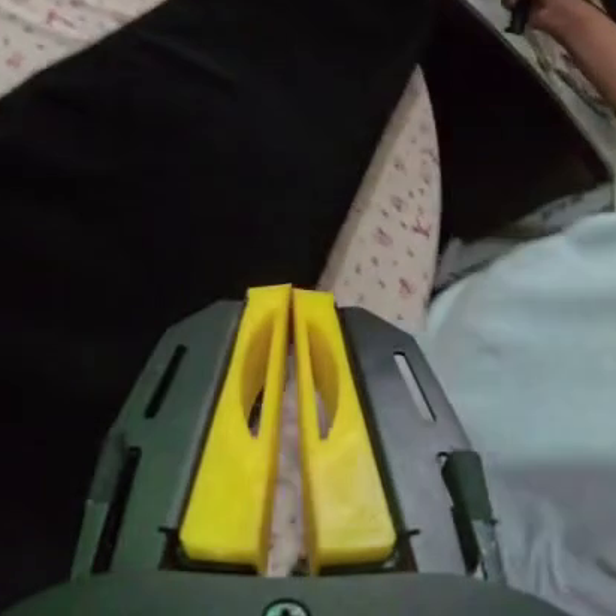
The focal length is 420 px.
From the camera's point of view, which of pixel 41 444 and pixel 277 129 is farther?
pixel 277 129

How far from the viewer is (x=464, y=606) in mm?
48

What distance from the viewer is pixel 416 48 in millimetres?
471

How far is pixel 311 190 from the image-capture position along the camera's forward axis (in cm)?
37.5

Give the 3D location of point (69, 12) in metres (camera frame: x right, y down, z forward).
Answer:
(-0.250, -0.312, 0.335)

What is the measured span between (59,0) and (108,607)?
20.81 inches

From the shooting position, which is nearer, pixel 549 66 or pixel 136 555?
pixel 136 555

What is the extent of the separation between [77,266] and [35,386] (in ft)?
0.295

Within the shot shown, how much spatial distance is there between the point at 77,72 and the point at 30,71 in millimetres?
75

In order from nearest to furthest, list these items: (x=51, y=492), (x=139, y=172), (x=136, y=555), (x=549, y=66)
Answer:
(x=136, y=555), (x=51, y=492), (x=139, y=172), (x=549, y=66)

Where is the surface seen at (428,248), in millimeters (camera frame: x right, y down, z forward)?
(134, -66, 457)

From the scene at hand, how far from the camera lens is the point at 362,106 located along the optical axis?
16.42 inches

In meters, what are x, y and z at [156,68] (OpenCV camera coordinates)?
(-0.133, -0.212, 0.322)

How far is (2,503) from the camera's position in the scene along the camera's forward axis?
0.222m

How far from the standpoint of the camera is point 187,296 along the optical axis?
0.310 m

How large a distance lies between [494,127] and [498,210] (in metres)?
0.295

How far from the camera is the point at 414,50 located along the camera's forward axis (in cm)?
47.0

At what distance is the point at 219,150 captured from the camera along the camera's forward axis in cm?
34.2

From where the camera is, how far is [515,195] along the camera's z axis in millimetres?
1005

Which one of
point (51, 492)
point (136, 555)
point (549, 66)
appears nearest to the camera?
point (136, 555)

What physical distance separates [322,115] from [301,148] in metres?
0.049

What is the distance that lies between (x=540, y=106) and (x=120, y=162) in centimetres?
80.8

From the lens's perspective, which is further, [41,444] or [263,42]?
[263,42]
